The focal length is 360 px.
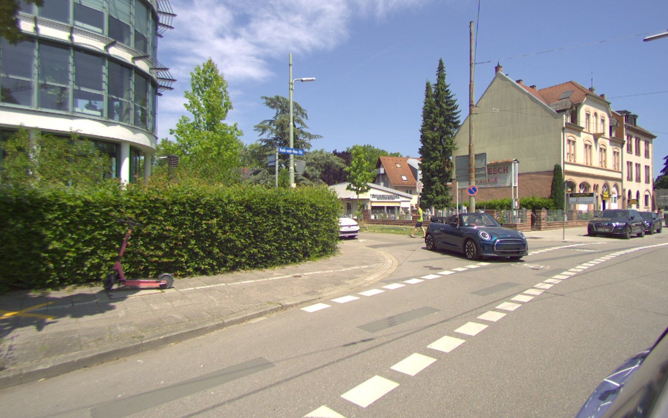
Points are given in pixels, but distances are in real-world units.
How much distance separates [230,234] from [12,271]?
12.1 feet

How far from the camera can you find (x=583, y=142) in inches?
1435

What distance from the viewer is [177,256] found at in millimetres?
7313

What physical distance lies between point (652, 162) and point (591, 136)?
20088 mm

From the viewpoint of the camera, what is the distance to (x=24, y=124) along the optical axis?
39.1 ft

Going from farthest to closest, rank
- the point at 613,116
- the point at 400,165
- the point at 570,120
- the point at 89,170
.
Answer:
the point at 400,165, the point at 613,116, the point at 570,120, the point at 89,170

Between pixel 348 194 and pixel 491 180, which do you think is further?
pixel 348 194

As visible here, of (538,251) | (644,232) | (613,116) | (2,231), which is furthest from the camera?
(613,116)

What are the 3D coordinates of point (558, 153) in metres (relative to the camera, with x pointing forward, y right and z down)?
(34.37, 21.49, -5.11)

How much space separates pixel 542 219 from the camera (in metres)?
24.8

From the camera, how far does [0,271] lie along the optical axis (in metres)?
5.72

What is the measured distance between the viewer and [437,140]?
42.9 m

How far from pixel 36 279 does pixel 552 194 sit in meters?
38.9

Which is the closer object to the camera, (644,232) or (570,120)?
(644,232)

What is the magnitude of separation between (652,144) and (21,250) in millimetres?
66186

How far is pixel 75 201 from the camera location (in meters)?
6.30

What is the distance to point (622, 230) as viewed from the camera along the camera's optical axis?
20.6 metres

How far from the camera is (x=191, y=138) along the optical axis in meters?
17.6

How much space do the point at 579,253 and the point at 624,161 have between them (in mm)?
40900

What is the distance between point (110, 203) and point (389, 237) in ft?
44.3

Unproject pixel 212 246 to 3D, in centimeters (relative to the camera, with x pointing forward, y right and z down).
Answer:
(777, -267, 79)

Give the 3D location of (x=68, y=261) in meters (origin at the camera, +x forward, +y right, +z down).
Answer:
(6.24, -4.69, 0.90)

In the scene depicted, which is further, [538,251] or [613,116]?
[613,116]
